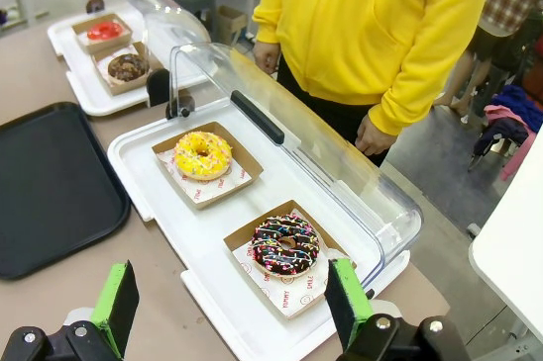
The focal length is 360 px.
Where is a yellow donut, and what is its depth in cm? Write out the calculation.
Pixel: (201, 153)
Endpoints: (175, 155), (231, 155)
Size in pixels = 231 - 175 = 56 px
True size ≈ 8.9 cm
Distance = focal length × true size / size in pixels = 360 × 8.9 / 56 = 57.2 cm
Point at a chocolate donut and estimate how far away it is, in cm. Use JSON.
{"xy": [127, 68], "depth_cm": 73.2}
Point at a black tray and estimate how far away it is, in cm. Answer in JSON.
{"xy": [48, 195], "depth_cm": 52.3}
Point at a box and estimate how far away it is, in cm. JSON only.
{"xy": [201, 193], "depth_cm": 55.4}
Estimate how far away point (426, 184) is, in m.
1.68
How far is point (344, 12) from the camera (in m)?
0.58
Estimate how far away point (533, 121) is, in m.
1.48
